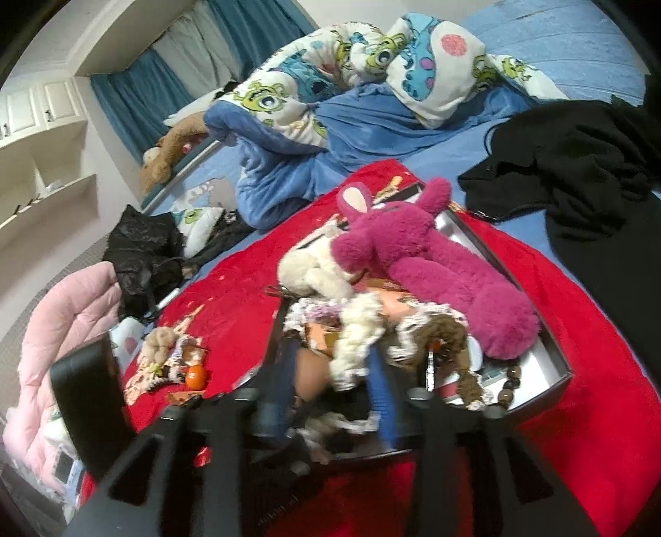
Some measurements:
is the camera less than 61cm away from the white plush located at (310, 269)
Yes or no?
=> yes
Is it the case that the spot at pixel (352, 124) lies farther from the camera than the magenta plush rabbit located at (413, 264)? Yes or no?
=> yes
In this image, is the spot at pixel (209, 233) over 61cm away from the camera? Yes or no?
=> yes
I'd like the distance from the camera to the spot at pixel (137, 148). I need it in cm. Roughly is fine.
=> approximately 127cm
